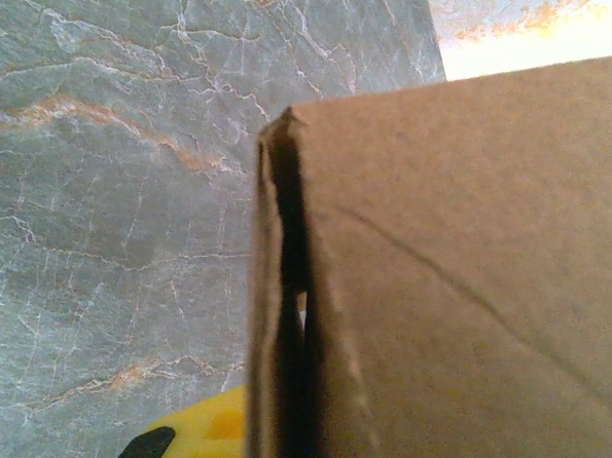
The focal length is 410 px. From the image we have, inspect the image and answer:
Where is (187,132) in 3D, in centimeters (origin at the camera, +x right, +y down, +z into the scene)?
(-5.2, -4.2, 17.8)

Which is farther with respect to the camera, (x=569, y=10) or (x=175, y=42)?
(x=569, y=10)

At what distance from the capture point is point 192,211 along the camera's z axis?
0.187 metres

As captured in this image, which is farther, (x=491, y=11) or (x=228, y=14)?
(x=491, y=11)

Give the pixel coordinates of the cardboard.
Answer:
(471,289)

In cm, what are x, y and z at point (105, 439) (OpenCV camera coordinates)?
(-8.7, 9.1, 17.2)

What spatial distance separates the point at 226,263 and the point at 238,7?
0.124 m

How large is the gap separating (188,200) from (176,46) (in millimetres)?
66

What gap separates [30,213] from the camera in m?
0.135

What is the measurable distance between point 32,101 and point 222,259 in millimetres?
107

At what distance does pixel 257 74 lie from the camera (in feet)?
0.666

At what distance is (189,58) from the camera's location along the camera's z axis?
0.172 m

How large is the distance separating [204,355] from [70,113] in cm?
13.0

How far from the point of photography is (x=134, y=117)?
0.518ft

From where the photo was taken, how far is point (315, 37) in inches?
9.12

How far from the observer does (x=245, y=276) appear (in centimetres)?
22.2

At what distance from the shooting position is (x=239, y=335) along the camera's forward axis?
8.92 inches

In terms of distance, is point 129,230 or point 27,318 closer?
point 27,318
